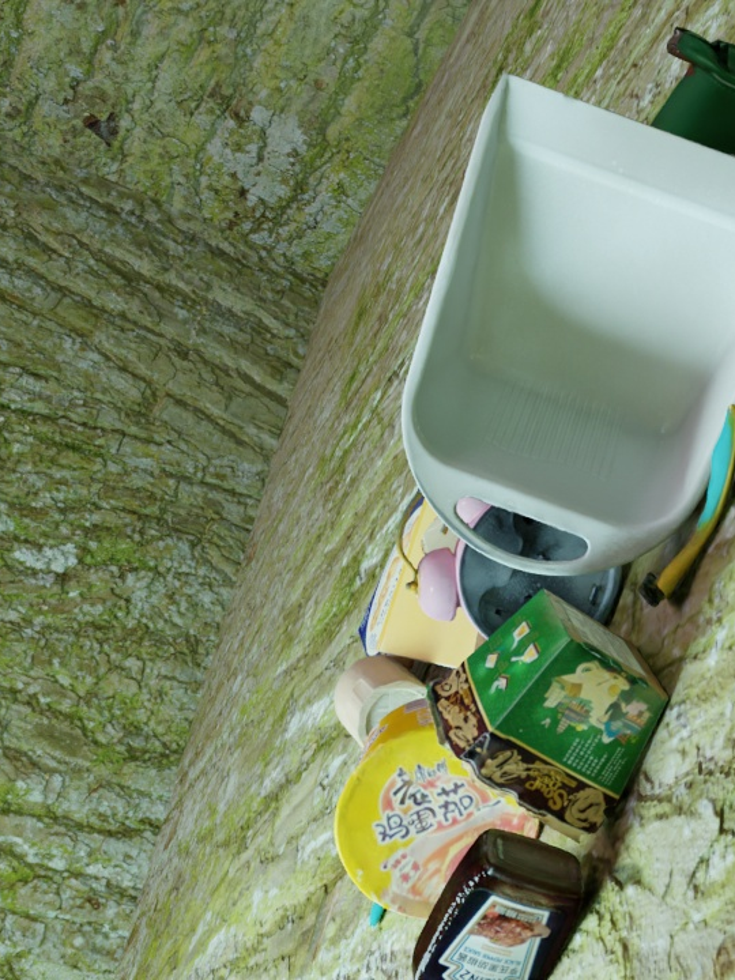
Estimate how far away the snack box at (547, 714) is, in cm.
77.7
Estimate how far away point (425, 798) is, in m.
0.834
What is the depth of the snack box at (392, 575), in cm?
130.8
